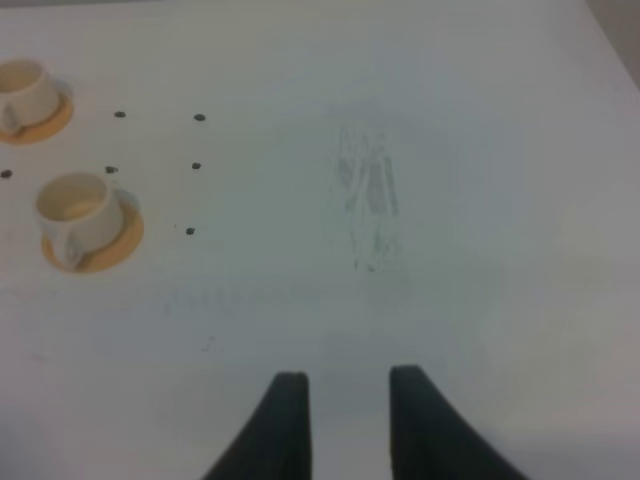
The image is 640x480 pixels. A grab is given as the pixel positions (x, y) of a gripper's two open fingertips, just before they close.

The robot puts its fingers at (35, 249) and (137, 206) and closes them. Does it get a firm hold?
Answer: Yes

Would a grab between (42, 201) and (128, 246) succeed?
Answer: Yes

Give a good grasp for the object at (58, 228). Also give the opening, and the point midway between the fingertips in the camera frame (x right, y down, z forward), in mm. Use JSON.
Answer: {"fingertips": [[33, 247], [136, 204]], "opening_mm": 78, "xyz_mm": [-172, -14, 450]}

